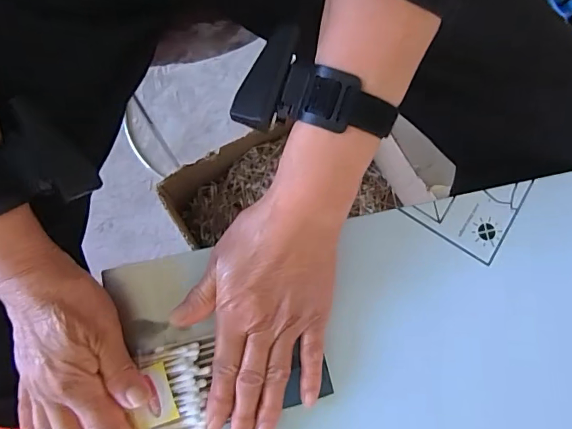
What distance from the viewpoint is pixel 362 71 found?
266mm

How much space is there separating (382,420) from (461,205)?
0.176 m

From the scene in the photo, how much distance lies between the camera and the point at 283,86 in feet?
0.959

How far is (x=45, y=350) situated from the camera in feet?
0.921

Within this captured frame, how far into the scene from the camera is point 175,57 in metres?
0.422

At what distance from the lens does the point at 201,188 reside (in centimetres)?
76.5

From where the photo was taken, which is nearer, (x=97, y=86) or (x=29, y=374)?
(x=29, y=374)

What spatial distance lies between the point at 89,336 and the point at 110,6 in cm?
26.1

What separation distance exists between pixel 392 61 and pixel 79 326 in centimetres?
25.0

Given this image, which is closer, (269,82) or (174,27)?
(269,82)

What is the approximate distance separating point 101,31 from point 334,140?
0.755ft

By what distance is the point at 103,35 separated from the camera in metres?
0.380

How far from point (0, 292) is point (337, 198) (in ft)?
0.721

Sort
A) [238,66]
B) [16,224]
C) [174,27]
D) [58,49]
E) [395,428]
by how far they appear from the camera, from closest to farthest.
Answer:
[16,224], [395,428], [58,49], [174,27], [238,66]

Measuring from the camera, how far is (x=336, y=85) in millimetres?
267

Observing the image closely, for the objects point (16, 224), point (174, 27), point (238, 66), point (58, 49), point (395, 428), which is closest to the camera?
point (16, 224)

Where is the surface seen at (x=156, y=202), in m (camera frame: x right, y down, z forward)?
(-0.229, -0.021, 0.826)

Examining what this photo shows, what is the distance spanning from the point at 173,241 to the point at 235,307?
1.788 ft

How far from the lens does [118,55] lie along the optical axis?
39.2cm

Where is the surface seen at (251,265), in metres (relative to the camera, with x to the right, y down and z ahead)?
(-0.022, 0.034, 0.297)

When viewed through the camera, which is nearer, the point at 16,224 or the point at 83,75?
the point at 16,224

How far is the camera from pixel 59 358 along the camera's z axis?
0.279 metres

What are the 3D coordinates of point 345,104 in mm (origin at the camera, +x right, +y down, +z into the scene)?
(36, -66, 269)
